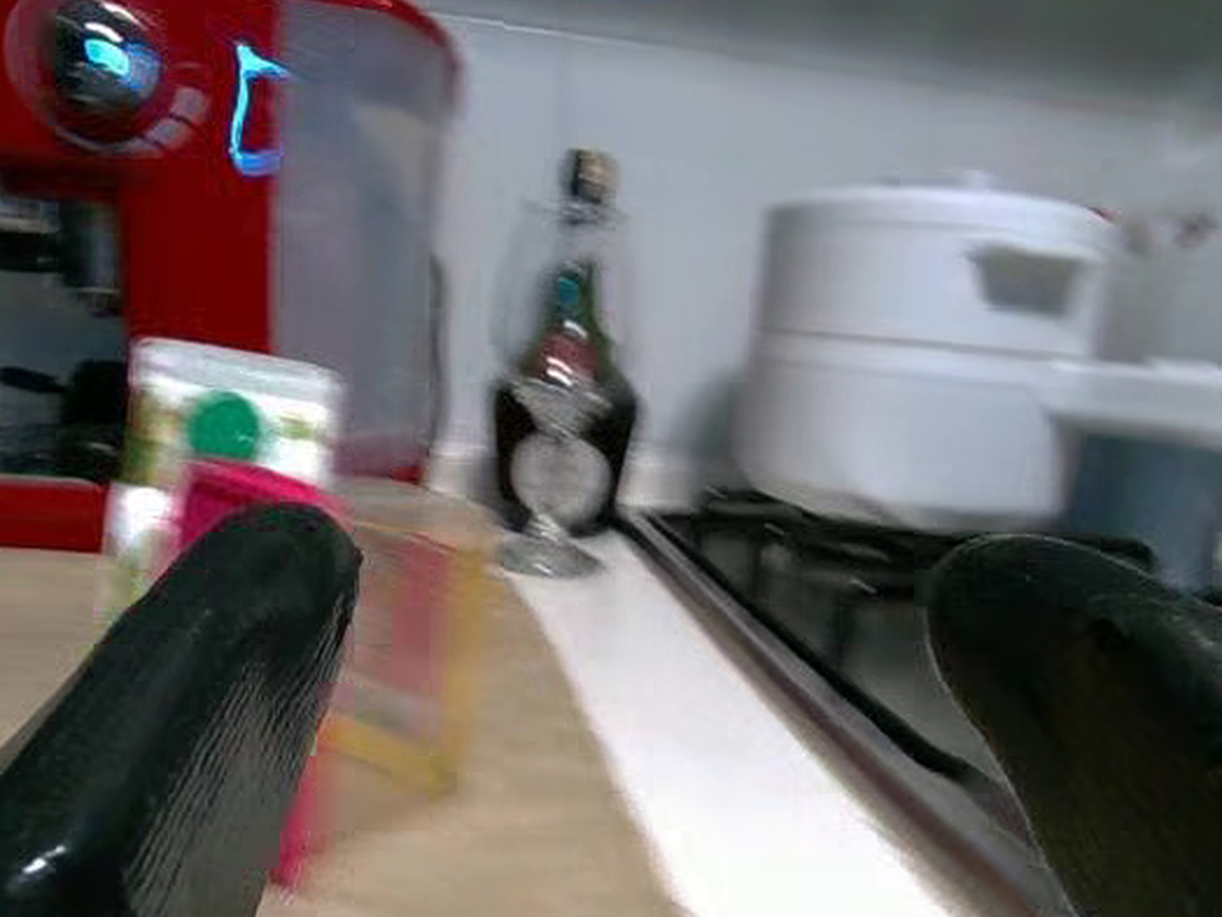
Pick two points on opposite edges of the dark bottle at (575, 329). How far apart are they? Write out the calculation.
Actual span ~ 22.0 cm
Edge pixels: (553, 507), (597, 155)
Span in pixels = sqrt((597 - 553)**2 + (507 - 155)**2) = 355 px
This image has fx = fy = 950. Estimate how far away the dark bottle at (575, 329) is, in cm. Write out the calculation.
Distance from the camera = focal length * actual span / span in pixels = 950 * 22.0 / 355 = 58.9 cm
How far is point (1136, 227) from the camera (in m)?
0.648
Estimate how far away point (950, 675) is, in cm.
9.8
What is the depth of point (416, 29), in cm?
45.6
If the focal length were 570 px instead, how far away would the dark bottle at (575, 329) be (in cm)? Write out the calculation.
Distance from the camera = focal length * actual span / span in pixels = 570 * 22.0 / 355 = 35.3 cm
